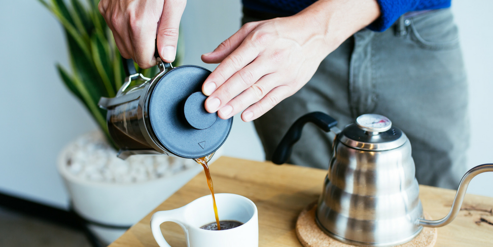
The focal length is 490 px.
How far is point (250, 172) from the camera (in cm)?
81.1
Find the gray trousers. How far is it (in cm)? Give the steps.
Location: (391, 92)
Edges: (255, 121), (466, 84)
Size in pixels = √((466 − 255)² + (121 − 84)²) = 214 px
Physical size ≈ 38.5 cm
Distance = focal length × physical size ÷ size in pixels = 490 × 38.5 ÷ 214 = 88.2 cm
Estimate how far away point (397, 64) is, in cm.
87.0
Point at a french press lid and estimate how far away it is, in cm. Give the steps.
Location: (185, 114)
Edges: (167, 72), (203, 156)
Size in pixels = √((203 − 167)² + (156 − 72)²) = 91 px
Physical size ≈ 10.2 cm
Distance = focal length × physical size ÷ size in pixels = 490 × 10.2 ÷ 91 = 54.9 cm
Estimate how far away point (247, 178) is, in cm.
79.4
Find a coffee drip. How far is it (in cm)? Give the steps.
Location: (210, 184)
Edges: (204, 156), (219, 229)
Size in pixels = √((219 − 204)² + (229 − 156)²) = 75 px
Physical size ≈ 9.2 cm
Distance = focal length × physical size ÷ size in pixels = 490 × 9.2 ÷ 75 = 60.1 cm
